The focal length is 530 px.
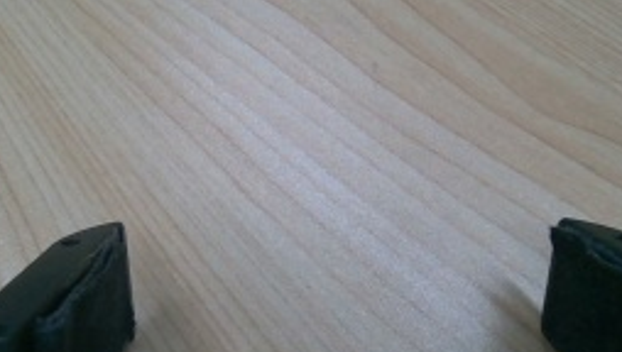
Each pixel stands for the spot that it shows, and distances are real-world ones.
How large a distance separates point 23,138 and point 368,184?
0.081 m

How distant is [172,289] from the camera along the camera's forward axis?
104 mm

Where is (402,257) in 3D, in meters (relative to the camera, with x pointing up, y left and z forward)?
(-0.017, -0.019, 0.109)

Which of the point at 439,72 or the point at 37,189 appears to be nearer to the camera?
the point at 37,189

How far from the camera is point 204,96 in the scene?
0.131 meters

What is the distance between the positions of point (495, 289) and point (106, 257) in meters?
0.075

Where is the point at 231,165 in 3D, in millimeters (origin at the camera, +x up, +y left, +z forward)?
(2, 18, 120)

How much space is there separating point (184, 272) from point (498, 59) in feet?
0.312

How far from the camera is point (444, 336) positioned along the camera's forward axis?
0.101 m

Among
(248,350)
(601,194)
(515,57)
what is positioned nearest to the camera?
(248,350)

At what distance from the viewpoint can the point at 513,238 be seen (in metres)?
0.113

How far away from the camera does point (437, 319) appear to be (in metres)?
0.103

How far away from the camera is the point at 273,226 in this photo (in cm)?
11.2

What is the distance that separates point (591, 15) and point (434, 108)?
5.8cm

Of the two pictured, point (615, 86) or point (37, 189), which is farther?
point (615, 86)

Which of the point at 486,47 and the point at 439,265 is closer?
the point at 439,265

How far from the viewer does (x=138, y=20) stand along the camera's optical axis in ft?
0.475

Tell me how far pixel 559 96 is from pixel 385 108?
4.4cm

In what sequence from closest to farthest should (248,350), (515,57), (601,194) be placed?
1. (248,350)
2. (601,194)
3. (515,57)

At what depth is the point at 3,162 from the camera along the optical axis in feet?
0.389

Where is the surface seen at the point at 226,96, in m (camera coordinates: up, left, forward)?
(0.019, 0.021, 0.131)

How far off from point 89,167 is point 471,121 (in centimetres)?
9.0

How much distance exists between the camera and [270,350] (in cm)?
9.8
